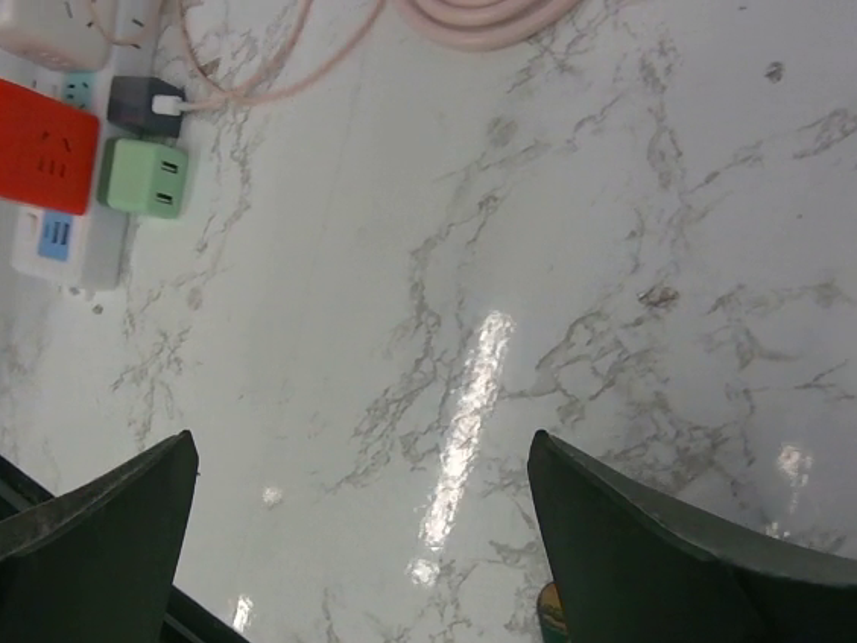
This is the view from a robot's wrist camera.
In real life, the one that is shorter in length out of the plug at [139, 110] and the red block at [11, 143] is the plug.
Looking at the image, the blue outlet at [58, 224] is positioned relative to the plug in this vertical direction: down.
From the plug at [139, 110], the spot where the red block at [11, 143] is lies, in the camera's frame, 5.4 centimeters left, 3.0 centimeters down and 3.0 centimeters back.
